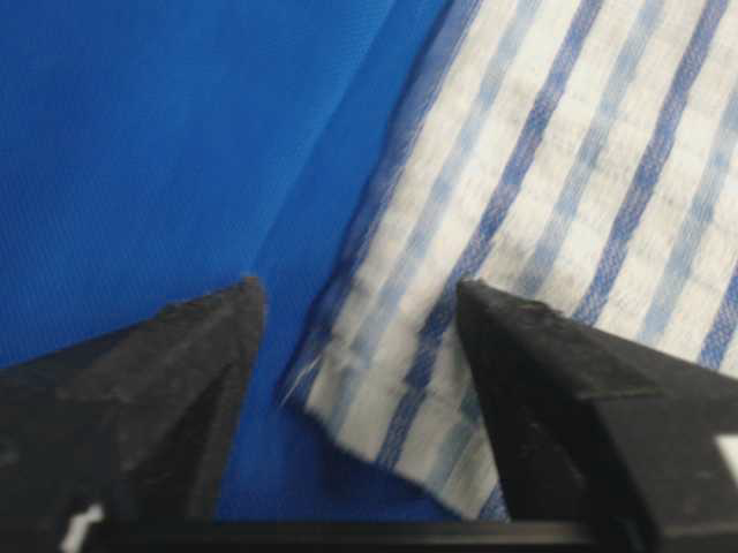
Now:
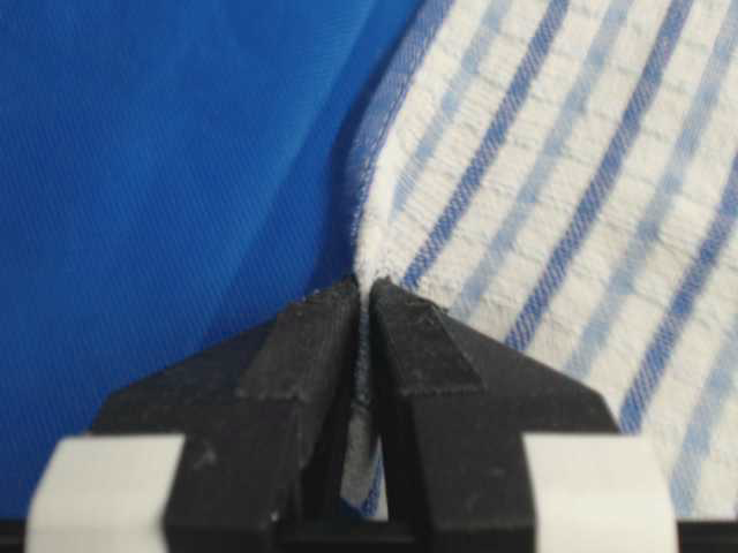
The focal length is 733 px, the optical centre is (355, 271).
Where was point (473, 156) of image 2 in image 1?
[487, 213]
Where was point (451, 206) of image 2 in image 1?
[467, 258]
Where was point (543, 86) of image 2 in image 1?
[551, 154]
